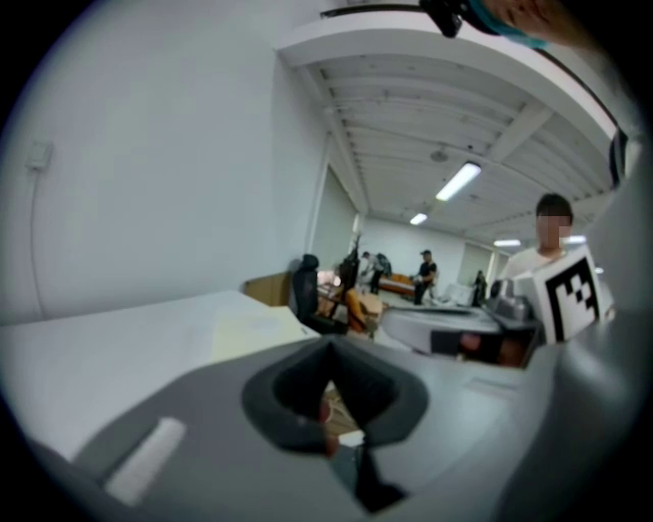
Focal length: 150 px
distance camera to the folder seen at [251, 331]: 350 mm
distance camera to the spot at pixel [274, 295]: 1295 mm
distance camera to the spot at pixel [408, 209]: 4259 mm
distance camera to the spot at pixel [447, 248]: 4489 mm
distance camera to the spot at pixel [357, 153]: 2140 mm
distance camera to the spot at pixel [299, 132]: 1087 mm
